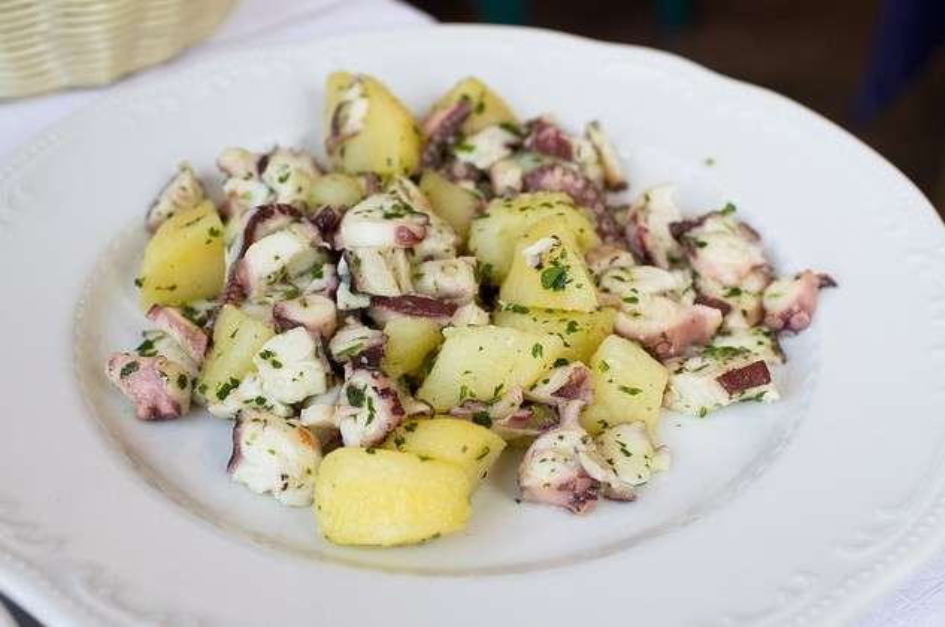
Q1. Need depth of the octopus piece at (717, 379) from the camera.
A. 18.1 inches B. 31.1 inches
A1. A. 18.1 inches

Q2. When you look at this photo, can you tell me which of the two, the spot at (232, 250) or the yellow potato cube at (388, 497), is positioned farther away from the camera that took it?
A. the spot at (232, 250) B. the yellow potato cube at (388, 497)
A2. A. the spot at (232, 250)

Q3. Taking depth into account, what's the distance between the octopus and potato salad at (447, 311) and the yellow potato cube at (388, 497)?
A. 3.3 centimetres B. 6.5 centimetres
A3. B. 6.5 centimetres

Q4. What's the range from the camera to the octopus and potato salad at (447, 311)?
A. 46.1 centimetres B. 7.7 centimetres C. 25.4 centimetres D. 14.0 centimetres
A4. A. 46.1 centimetres

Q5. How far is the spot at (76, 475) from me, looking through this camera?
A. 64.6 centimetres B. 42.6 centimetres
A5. B. 42.6 centimetres

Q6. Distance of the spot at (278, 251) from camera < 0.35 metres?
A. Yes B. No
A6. B. No

